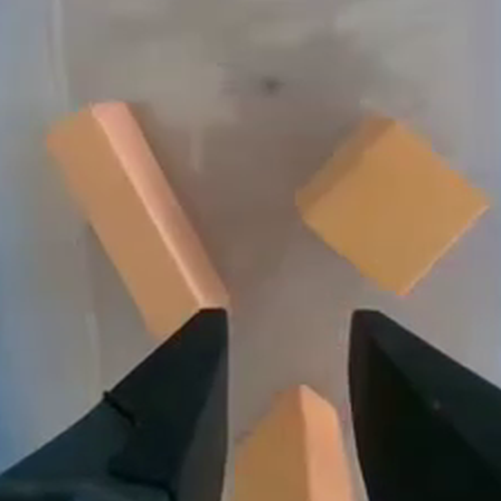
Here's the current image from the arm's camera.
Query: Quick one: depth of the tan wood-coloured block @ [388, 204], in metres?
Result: 0.173 metres
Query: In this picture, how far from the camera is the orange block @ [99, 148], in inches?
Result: 6.9 inches
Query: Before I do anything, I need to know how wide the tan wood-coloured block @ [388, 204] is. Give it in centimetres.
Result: 3.4 centimetres
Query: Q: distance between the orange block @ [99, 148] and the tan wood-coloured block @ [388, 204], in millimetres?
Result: 71 millimetres
